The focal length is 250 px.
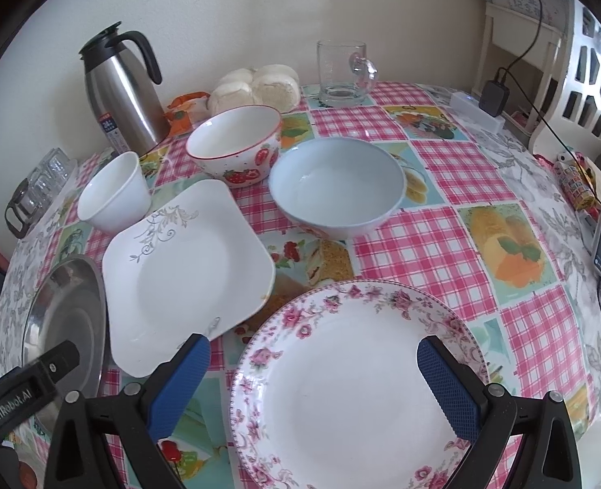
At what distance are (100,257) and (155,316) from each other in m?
0.158

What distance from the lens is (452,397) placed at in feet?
0.208

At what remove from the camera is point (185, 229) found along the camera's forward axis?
0.250m

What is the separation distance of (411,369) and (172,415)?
0.160 metres

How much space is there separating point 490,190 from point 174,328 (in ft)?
1.272

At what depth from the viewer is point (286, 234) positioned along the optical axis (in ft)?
0.787

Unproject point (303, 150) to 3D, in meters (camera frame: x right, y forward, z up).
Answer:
(0.002, 0.231, 0.091)

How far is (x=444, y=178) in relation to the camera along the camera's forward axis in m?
0.263

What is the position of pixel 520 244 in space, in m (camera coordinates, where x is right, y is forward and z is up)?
(0.249, 0.202, 0.006)

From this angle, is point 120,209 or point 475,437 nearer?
point 475,437

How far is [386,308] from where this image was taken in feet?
0.576

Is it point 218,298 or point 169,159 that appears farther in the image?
point 169,159

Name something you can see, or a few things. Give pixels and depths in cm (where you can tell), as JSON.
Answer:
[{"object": "steel plate", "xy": [70, 314]}, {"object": "square white plate", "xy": [182, 269], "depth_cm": 22.5}, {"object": "steel thermos", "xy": [121, 94]}, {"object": "glass mug", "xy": [344, 72]}, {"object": "strawberry bowl", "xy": [237, 145]}, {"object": "checked tablecloth", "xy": [441, 253], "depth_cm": 20.9}]

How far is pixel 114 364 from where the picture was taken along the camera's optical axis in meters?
0.179

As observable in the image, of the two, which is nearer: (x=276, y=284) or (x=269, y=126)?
(x=276, y=284)

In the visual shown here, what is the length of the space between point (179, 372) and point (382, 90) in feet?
1.753

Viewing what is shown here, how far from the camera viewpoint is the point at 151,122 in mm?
367

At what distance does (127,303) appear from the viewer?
0.202m
